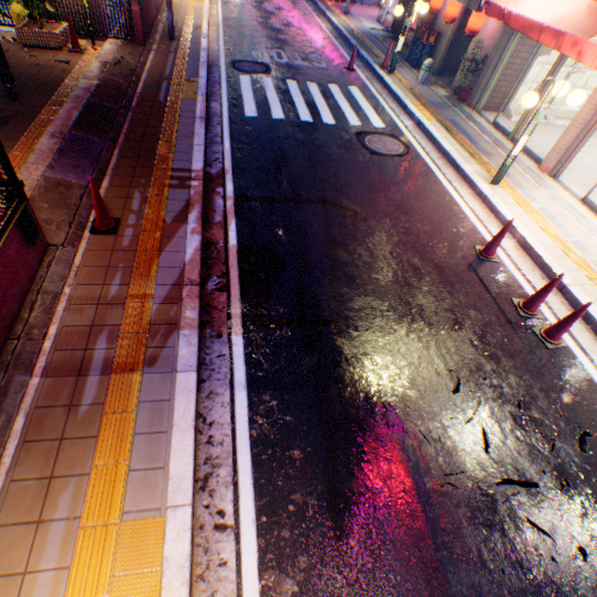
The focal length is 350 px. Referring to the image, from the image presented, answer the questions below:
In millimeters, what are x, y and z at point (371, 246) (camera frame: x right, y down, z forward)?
(1328, -966, 6566)

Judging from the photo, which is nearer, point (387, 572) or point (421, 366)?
point (387, 572)

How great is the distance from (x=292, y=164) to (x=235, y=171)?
1398mm

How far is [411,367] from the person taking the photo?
4.94m

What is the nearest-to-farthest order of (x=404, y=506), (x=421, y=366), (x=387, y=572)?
1. (x=387, y=572)
2. (x=404, y=506)
3. (x=421, y=366)

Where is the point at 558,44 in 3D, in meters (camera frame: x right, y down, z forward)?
(5.45, -5.35, 7.68)

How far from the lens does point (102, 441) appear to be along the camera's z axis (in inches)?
134

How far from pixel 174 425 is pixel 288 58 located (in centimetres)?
1436

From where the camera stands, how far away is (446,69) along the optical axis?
48.9ft

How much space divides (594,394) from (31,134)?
10330 millimetres

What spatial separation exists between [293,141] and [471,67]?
7835mm

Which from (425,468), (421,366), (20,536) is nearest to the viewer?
(20,536)

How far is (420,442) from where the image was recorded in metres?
4.25

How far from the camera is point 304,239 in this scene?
20.9ft

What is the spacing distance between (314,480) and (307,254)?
3559 mm

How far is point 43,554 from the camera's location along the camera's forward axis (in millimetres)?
2788

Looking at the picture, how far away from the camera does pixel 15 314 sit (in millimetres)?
3995

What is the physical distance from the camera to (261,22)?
1657 cm

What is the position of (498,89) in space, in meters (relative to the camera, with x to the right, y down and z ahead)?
(6.29, -6.61, 11.46)

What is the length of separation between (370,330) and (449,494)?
2.17 meters

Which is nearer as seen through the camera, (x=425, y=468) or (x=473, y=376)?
(x=425, y=468)

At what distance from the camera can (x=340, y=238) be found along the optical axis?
6.57 m

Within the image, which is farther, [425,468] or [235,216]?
[235,216]
